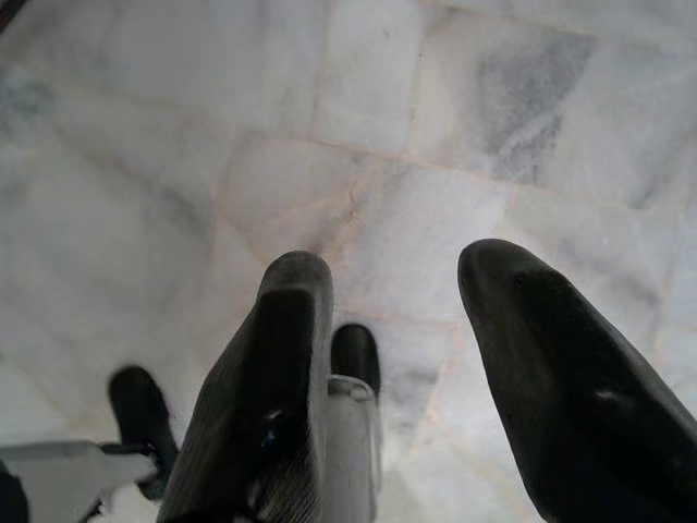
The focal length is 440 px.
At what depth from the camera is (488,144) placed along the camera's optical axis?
2.174 ft

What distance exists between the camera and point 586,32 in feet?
2.197

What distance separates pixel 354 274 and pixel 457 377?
0.699 ft

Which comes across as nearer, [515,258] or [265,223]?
[515,258]

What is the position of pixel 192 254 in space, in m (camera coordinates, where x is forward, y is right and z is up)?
(0.667, -0.238, 0.005)

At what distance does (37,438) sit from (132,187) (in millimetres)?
402

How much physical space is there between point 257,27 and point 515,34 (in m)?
0.403

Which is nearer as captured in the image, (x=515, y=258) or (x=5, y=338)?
(x=515, y=258)

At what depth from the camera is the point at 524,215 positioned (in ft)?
2.148

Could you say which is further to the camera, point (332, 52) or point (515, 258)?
point (332, 52)

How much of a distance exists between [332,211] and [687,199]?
0.532 metres

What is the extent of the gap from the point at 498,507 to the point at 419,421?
0.165m

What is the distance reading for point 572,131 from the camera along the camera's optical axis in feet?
2.169

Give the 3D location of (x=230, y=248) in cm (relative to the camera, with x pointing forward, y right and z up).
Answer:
(66.5, -17.9, 1.3)

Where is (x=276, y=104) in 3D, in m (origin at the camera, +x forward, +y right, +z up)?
(0.678, -0.112, 0.238)

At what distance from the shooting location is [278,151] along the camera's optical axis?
672 mm

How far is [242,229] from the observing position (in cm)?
66.6

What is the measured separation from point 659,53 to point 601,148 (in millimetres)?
172

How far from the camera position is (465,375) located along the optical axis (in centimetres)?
63.7

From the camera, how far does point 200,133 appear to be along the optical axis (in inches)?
26.78

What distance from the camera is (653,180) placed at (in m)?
0.655
